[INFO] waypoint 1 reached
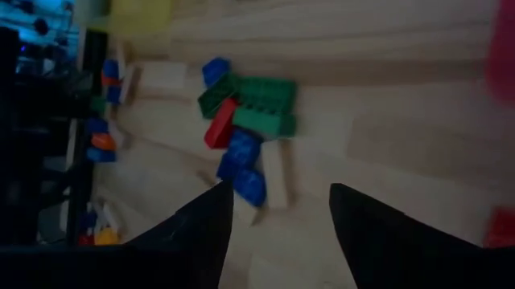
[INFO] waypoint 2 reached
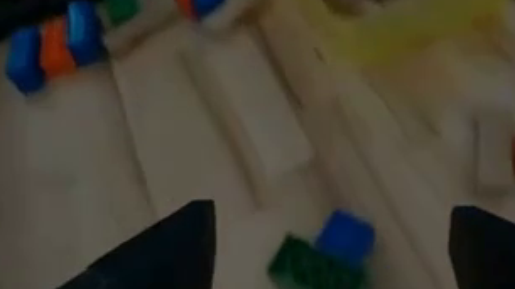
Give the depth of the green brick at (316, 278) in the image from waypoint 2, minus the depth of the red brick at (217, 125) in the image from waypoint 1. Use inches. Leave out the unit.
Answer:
2.0
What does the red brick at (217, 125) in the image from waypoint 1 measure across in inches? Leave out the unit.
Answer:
1.1
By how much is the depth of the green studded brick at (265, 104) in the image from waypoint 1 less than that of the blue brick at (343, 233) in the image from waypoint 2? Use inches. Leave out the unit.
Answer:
3.7
